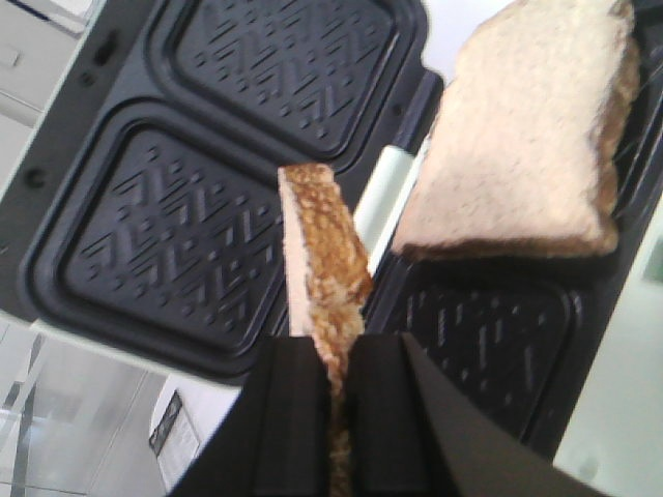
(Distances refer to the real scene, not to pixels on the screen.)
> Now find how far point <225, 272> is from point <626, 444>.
19.3 centimeters.
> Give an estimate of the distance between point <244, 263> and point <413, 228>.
9.4 centimeters.
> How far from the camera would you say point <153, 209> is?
26.0 centimeters.
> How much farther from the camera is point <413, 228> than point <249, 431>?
16.4 centimeters.
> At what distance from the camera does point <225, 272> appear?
27.5 centimeters.
